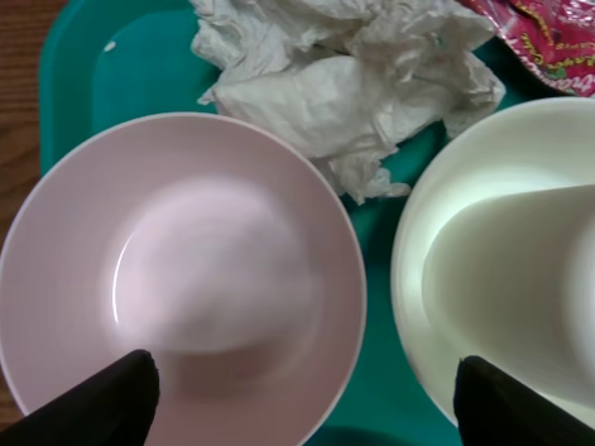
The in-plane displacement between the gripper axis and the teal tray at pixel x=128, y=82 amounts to 3.2 inches to the left and 2.0 inches up.
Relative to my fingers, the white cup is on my right.
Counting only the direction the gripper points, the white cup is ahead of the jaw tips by 0.2 inches.
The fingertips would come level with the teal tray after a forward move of 4.9 inches.
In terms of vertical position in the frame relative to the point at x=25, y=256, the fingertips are further down.
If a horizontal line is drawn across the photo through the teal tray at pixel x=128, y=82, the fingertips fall below it.
